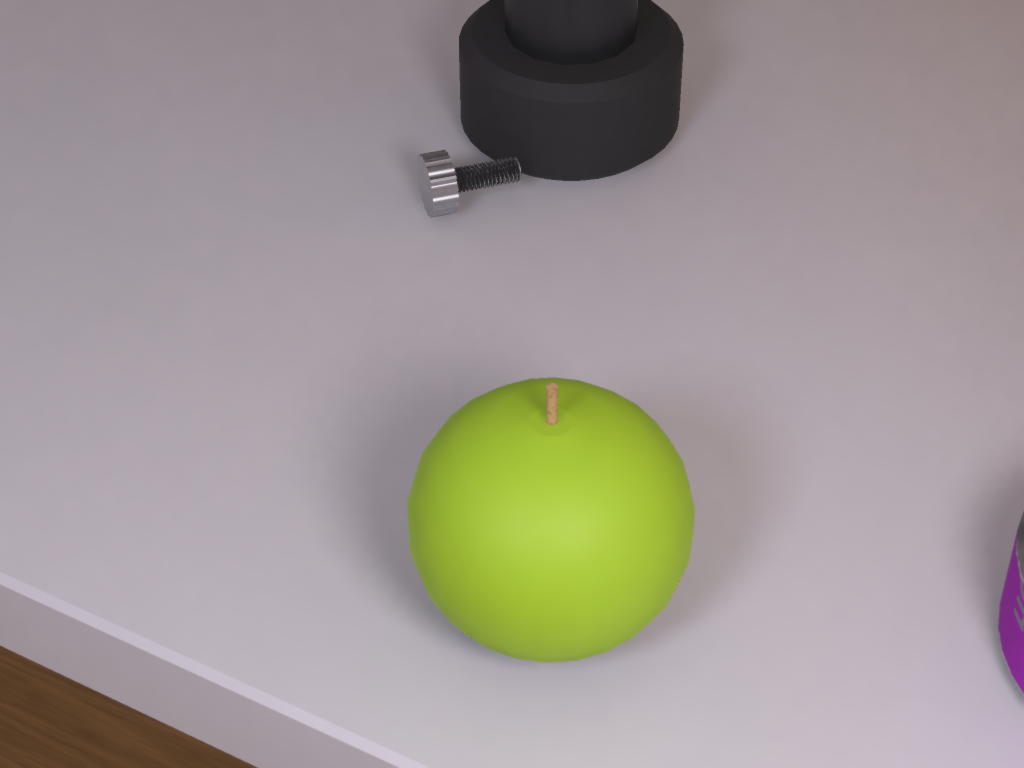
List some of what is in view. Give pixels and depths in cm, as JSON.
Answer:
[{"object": "bolt", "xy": [452, 181], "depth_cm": 57.8}]

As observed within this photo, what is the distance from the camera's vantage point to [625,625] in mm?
434

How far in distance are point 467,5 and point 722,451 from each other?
0.772ft

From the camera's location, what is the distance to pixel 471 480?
0.427 meters

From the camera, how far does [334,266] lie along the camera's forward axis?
1.876ft

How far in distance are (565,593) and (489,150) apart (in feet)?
0.710

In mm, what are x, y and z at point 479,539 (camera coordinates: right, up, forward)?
(-7, -34, 423)

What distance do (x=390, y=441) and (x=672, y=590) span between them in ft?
0.348

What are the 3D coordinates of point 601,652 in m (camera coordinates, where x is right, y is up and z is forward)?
(0.020, -0.061, 0.444)

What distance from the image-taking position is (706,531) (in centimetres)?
49.1

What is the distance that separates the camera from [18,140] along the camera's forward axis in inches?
24.44

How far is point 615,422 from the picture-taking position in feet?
1.426

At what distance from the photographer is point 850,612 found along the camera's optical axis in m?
0.471

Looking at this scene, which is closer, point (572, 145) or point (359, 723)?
point (359, 723)

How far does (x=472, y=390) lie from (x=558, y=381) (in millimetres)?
86

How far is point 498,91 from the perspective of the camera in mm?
586

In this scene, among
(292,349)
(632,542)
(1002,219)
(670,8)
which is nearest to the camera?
(632,542)

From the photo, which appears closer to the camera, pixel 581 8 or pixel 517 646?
pixel 517 646
